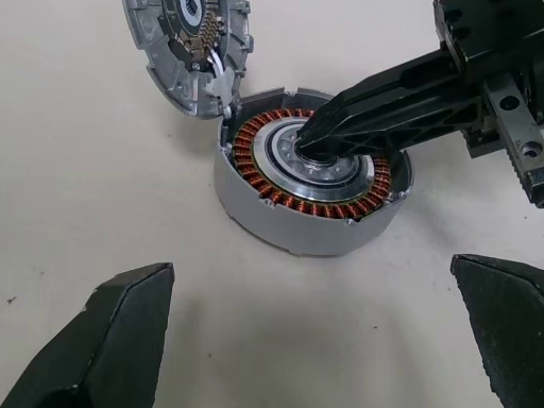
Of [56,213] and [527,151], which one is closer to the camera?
[527,151]

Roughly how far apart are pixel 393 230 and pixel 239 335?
0.313ft

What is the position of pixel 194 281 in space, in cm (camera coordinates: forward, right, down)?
(15.9, -2.9, 3.0)

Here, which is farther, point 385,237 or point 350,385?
point 385,237

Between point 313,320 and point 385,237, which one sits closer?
point 313,320

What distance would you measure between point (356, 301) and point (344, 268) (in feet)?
0.053

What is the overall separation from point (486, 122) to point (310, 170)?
71 millimetres

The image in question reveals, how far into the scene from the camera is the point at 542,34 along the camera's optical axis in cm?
13.6

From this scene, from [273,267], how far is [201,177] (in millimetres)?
55

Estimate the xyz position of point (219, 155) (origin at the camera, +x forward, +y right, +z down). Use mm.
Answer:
(177, -22, -20)

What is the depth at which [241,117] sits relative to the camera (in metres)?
0.197

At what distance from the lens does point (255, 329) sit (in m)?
0.152

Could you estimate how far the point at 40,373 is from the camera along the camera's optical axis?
0.196 ft

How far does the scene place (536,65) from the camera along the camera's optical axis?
0.141 meters

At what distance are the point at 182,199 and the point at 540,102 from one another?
141 millimetres

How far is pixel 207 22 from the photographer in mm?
178

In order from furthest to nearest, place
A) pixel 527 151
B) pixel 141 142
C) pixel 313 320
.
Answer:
pixel 141 142
pixel 313 320
pixel 527 151

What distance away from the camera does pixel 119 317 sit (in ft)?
0.233

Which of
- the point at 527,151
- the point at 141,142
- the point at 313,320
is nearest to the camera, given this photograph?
the point at 527,151

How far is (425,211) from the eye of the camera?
21.6 centimetres

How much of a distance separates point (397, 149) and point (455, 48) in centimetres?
4.4

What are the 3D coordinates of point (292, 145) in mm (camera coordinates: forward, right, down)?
(189, 9, -26)

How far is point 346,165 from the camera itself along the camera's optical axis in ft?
0.615
